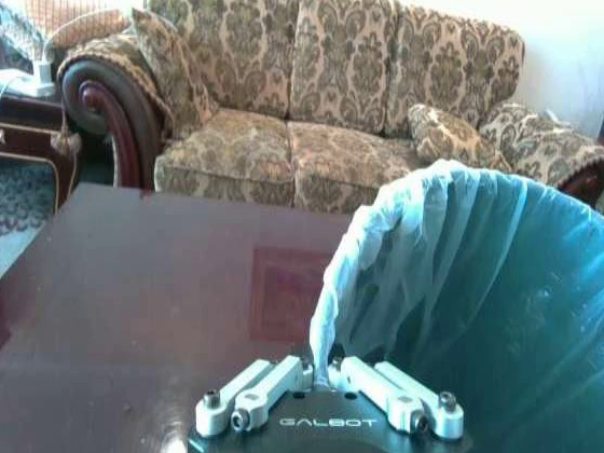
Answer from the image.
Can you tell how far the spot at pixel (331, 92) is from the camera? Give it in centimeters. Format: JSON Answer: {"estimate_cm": 183.1}
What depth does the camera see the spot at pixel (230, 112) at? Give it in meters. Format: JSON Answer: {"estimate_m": 1.716}
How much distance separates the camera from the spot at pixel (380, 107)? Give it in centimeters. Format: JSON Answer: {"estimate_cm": 188.8}
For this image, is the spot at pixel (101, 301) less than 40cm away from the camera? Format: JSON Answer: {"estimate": false}
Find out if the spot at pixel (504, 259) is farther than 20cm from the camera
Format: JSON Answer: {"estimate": true}
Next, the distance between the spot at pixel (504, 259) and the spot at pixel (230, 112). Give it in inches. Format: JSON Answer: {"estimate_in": 62.0}
